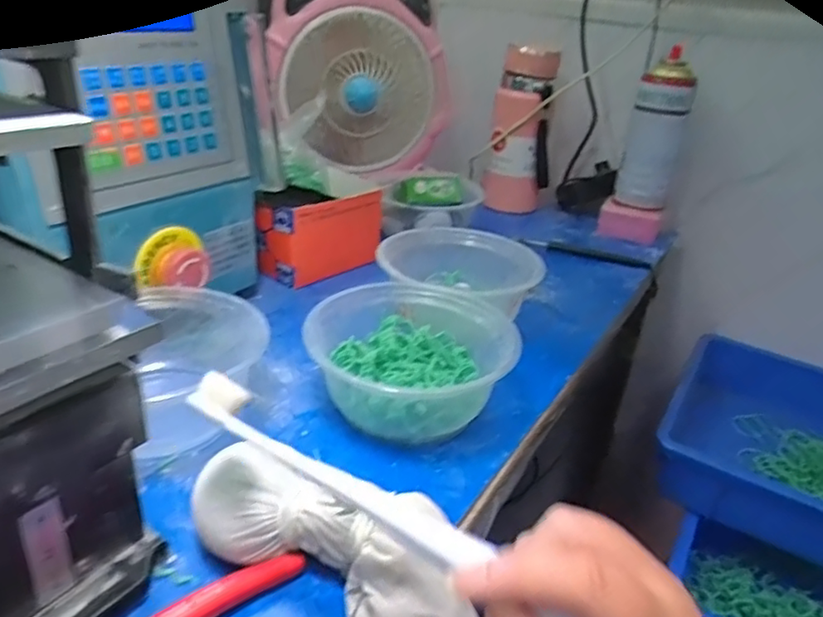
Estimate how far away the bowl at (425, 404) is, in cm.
41.9
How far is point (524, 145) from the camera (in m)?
0.75
